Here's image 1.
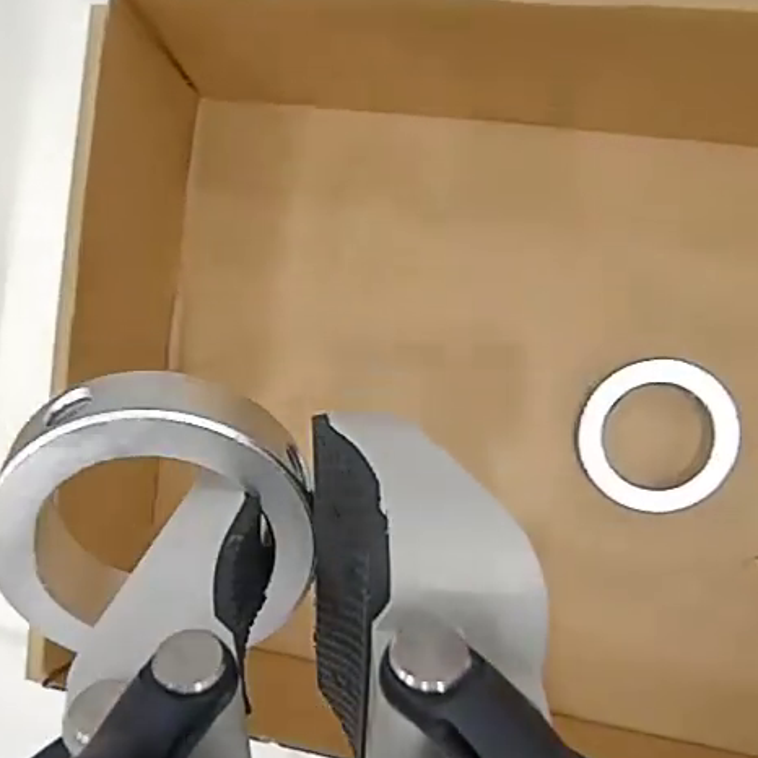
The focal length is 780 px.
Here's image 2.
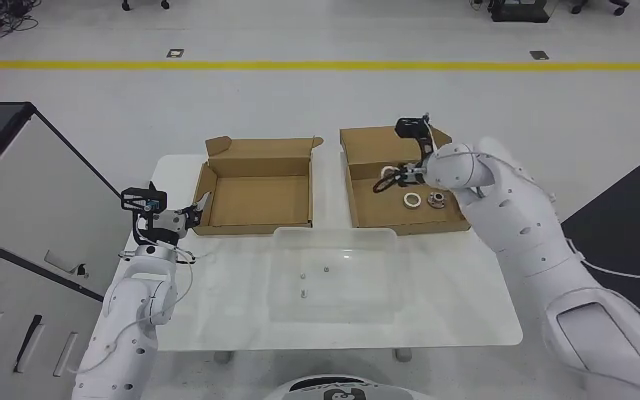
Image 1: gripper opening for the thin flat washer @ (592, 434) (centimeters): 5.3
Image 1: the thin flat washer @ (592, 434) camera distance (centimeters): 26.1
